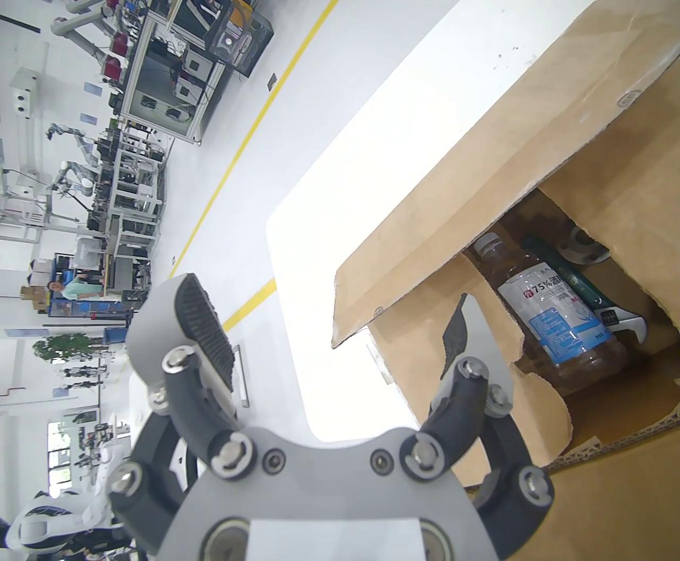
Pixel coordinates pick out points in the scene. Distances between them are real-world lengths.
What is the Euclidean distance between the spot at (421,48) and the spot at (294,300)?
around 1.8 ft
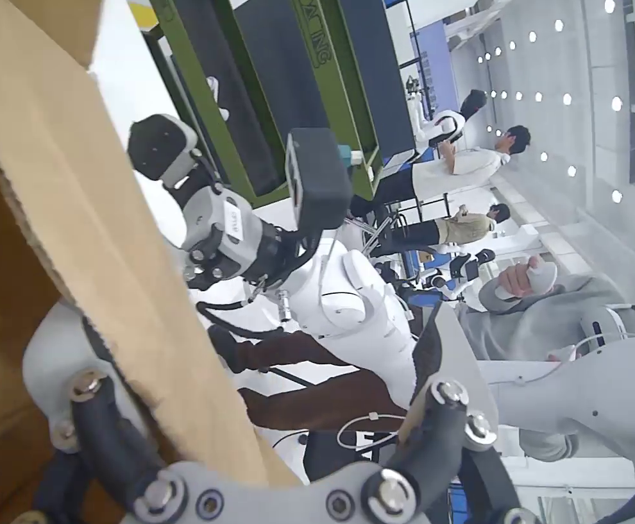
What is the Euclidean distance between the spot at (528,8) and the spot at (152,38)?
around 21.1 ft
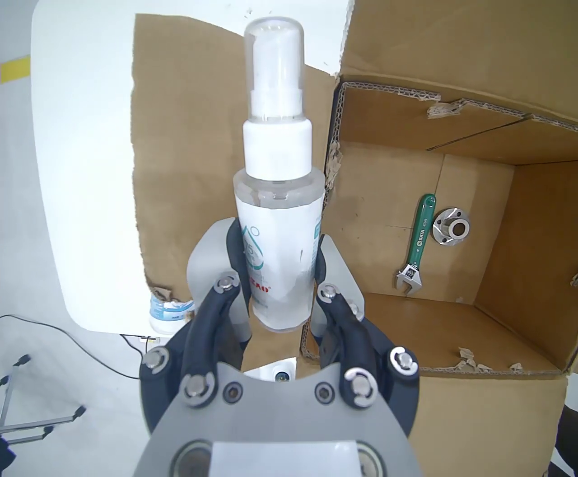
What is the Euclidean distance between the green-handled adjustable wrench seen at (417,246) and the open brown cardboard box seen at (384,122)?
around 0.6 ft
